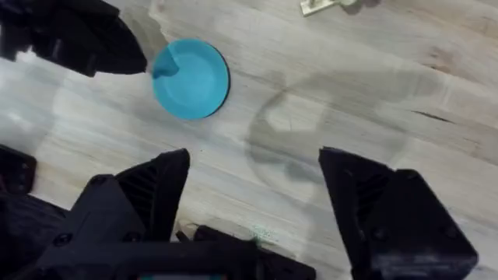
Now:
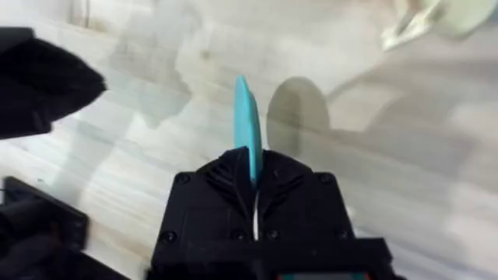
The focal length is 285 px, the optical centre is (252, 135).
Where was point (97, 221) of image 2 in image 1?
[46, 162]
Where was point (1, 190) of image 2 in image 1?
out of view
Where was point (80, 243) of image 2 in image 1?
[27, 185]
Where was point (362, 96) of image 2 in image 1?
[286, 51]
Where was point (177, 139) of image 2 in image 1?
[132, 83]
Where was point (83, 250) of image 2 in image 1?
[30, 192]
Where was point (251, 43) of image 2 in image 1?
[202, 2]
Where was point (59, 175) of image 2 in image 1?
[3, 118]
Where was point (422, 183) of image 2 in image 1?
[325, 118]
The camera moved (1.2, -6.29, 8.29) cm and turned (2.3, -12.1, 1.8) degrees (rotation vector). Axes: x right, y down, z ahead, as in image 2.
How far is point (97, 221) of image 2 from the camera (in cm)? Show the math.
In image 1: (46, 162)
Lens distortion: small
With the camera's turn undone = (46, 162) rotated by (-2.3, 12.1, -1.8) degrees = (127, 175)
Shift in y = 175 - 221 = -46 px
Pixels from centre = 175 - 135 = 40 px
Depth = (focal length * move down - pixels from centre * move ahead) / shift = (285 * (-6.29) - 40 * 8.29) / (-46) = (-1792.65 - 331.6) / (-46) = -2124.25 / (-46) = 46.2 cm
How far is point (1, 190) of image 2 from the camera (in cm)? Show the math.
In image 1: out of view, so can't triangulate
Depth by eye ≈ 51.9 cm
